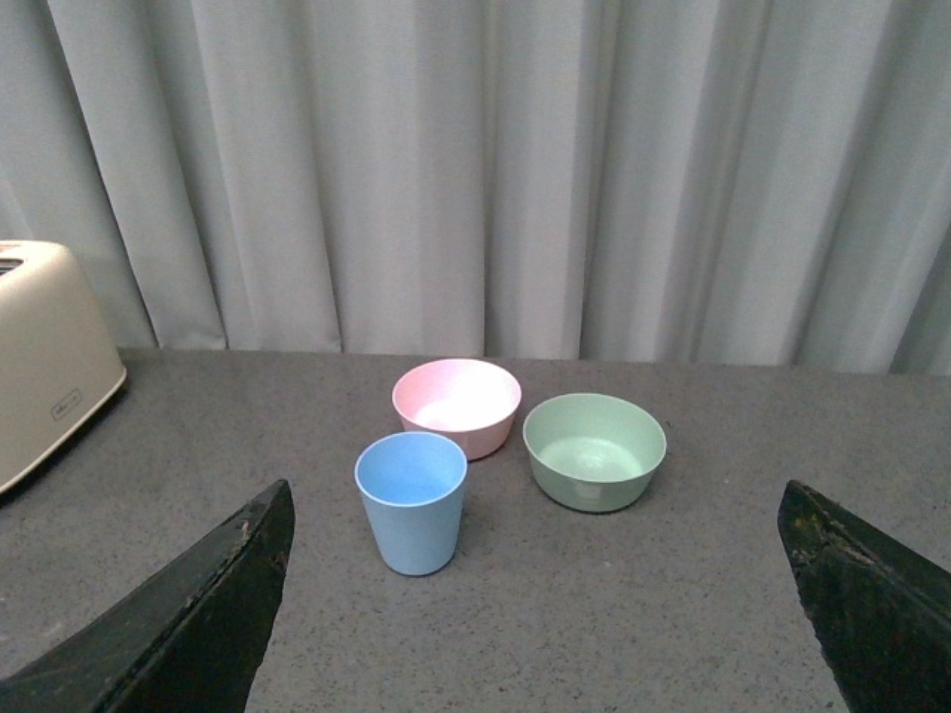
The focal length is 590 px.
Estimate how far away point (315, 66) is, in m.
0.563
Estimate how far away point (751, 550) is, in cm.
44.9
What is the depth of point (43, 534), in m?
0.467
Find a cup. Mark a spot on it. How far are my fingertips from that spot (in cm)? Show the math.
Where the fingertips would meet: at (522, 496), depth ≈ 10.0 cm
Cup: at (410, 474), depth ≈ 45.2 cm
Forward = object depth - fingertip depth = 45.2 - 10.0 = 35.2 cm
Right of the fingertips ≈ -5.8 cm
Down from the fingertips ≈ 6.2 cm
Distance = sqrt(forward^2 + right^2 + down^2) = sqrt(35.2^2 + (-5.8)^2 + 6.2^2) = 36.2 cm
